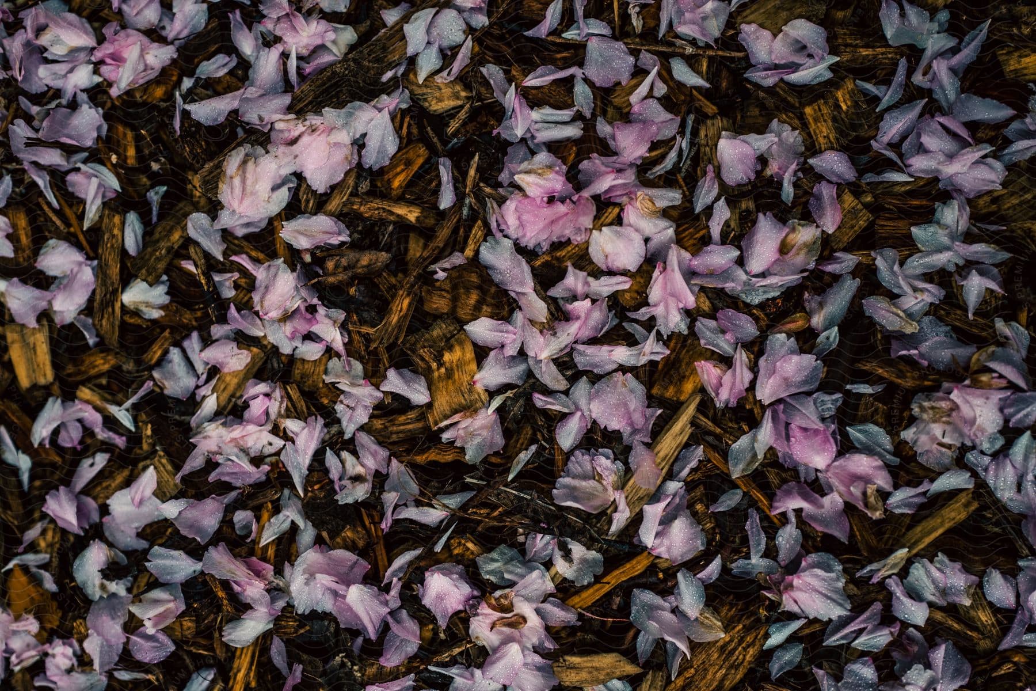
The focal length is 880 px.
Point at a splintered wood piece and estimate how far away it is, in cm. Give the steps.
Location: (109, 278)
Opposite edges: (108, 344), (111, 204)
Apparent span = √((111 − 108)² + (344 − 204)²) = 140 px
True span ≈ 7.3 cm
Depth = focal length × true span ÷ apparent span = 880 × 7.3 ÷ 140 = 45.9 cm
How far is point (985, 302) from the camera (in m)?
0.43
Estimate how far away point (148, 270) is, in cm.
45.5
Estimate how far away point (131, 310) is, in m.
0.46
